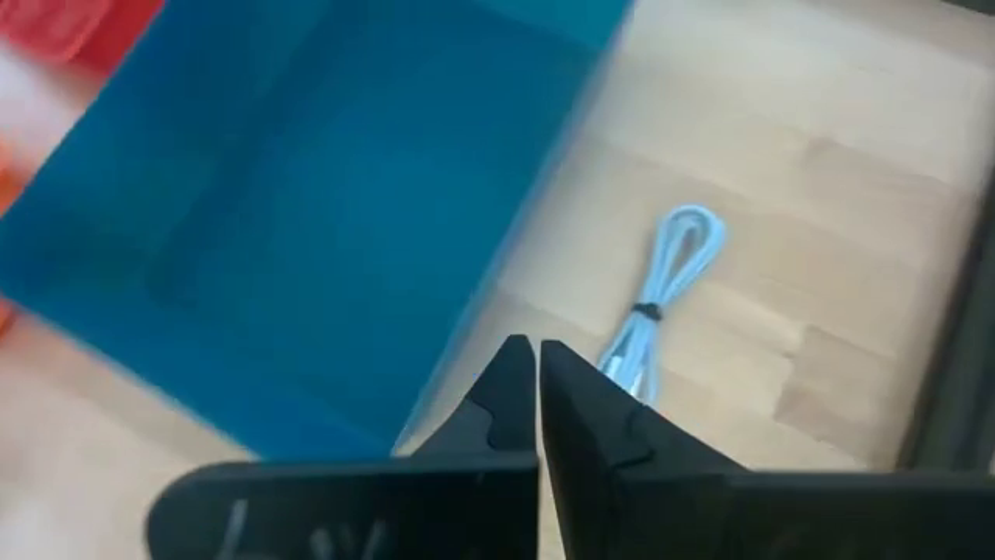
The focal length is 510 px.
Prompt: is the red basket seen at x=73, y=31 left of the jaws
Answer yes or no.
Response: Yes

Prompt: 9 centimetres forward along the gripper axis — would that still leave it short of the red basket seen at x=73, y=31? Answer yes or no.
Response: Yes

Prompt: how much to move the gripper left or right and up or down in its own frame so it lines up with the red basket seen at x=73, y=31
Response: 21.3 centimetres left / 8.1 centimetres up

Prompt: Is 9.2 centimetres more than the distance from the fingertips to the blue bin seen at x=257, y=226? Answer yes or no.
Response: No

